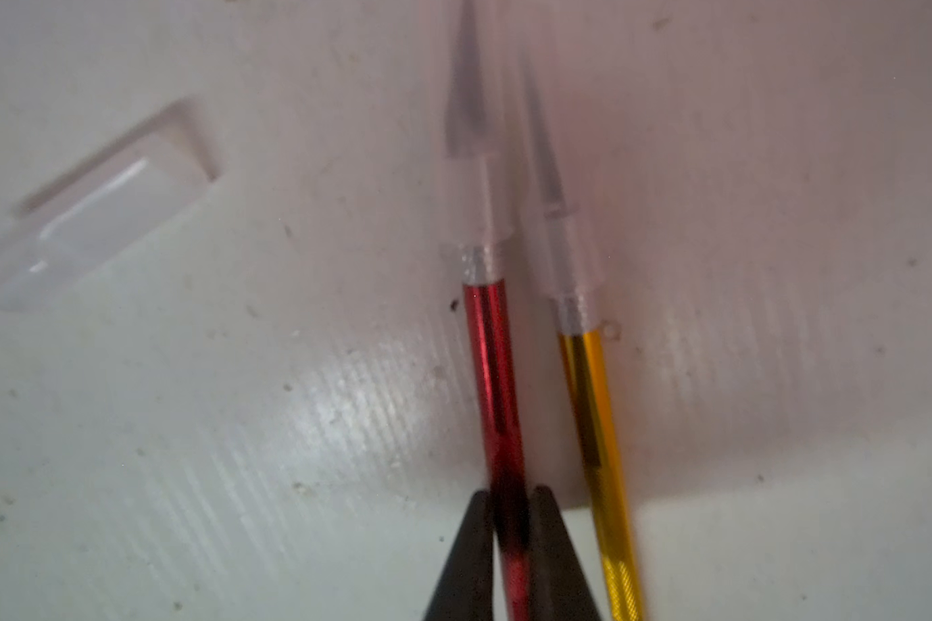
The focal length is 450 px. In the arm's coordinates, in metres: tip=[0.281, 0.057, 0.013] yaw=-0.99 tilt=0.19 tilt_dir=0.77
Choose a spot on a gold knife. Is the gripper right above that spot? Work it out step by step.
Gold knife: at (591, 411)
Where the gripper would land: (519, 513)
Error right in the image ~ 0.014 m
Error up in the image ~ 0.025 m
Image right, in the arm's axes = (cos(yaw), sin(yaw)) = (cos(-0.99), sin(-0.99)) = (0.549, -0.836)
Image up, in the arm's axes = (-sin(yaw), cos(yaw)) = (0.836, 0.549)
Move = error right * image right + error up * image up = 0.014 * (0.549, -0.836) + 0.025 * (0.836, 0.549) = (0.029, 0.002) m
Goal = tip + move = (0.281, 0.057) + (0.029, 0.002) = (0.310, 0.059) m
Length of the move = sqrt(0.029**2 + 0.002**2) = 0.029 m
Lined up (within 0.02 m)? 0.029 >= 0.02, so no
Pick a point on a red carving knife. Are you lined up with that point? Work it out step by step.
Red carving knife: at (486, 357)
Where the gripper would land: (519, 513)
Error right in the image ~ -0.006 m
Error up in the image ~ 0.034 m
Image right, in the arm's axes = (cos(yaw), sin(yaw)) = (cos(-0.99), sin(-0.99)) = (0.549, -0.836)
Image up, in the arm's axes = (-sin(yaw), cos(yaw)) = (0.836, 0.549)
Move = error right * image right + error up * image up = -0.006 * (0.549, -0.836) + 0.034 * (0.836, 0.549) = (0.025, 0.024) m
Goal = tip + move = (0.281, 0.057) + (0.025, 0.024) = (0.306, 0.081) m
Length of the move = sqrt(0.025**2 + 0.024**2) = 0.035 m
Lined up (within 0.02 m)? 0.035 >= 0.02, so no
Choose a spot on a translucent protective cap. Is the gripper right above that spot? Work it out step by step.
Translucent protective cap: at (468, 180)
Where the gripper would land: (519, 513)
Error right in the image ~ -0.009 m
Error up in the image ~ 0.065 m
Image right, in the arm's axes = (cos(yaw), sin(yaw)) = (cos(-0.99), sin(-0.99)) = (0.549, -0.836)
Image up, in the arm's axes = (-sin(yaw), cos(yaw)) = (0.836, 0.549)
Move = error right * image right + error up * image up = -0.009 * (0.549, -0.836) + 0.065 * (0.836, 0.549) = (0.049, 0.043) m
Goal = tip + move = (0.281, 0.057) + (0.049, 0.043) = (0.330, 0.100) m
Length of the move = sqrt(0.049**2 + 0.043**2) = 0.065 m
Lined up (within 0.02 m)? 0.065 >= 0.02, so no
